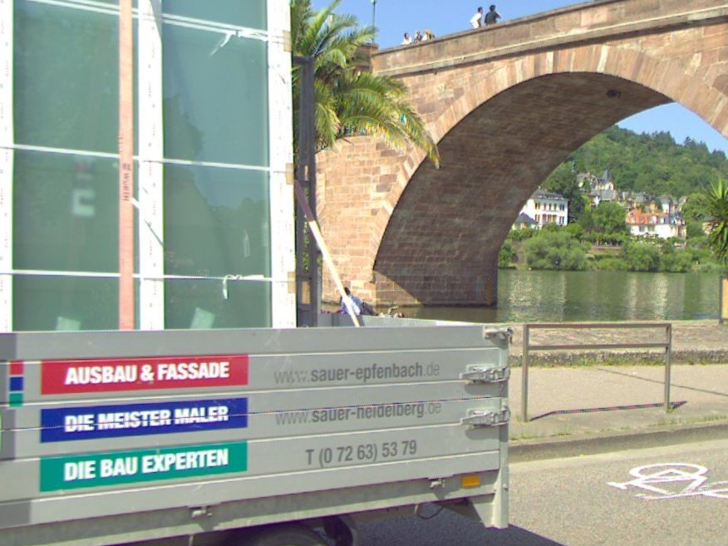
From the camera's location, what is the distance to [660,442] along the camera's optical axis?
741cm

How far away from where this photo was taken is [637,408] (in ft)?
27.6

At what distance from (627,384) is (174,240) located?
7297 mm

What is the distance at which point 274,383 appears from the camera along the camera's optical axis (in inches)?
119

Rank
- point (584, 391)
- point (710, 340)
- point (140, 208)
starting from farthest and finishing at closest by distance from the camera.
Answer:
point (710, 340) > point (584, 391) > point (140, 208)

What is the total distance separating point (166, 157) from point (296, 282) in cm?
110

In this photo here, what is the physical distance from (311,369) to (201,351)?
44 cm

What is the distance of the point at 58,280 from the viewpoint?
3.48 m

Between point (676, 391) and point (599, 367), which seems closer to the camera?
point (676, 391)

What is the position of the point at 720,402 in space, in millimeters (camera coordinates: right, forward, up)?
(3759, 8897, -1326)

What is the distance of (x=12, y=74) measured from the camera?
3.54 m

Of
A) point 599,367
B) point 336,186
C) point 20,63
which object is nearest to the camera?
point 20,63

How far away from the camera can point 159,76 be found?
3486mm

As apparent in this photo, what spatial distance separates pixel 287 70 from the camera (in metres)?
4.30

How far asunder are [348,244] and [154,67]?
1259mm

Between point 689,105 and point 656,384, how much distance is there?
19.1 meters

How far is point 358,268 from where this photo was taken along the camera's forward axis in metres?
4.09

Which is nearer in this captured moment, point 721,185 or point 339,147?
point 339,147

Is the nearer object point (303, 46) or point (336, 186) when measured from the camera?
point (303, 46)

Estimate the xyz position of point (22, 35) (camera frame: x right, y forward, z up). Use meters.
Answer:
(-1.57, 3.68, 1.04)

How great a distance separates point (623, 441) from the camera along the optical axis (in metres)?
7.42

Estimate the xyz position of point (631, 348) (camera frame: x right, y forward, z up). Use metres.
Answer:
(3.95, 12.43, -1.09)

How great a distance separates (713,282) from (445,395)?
15365mm
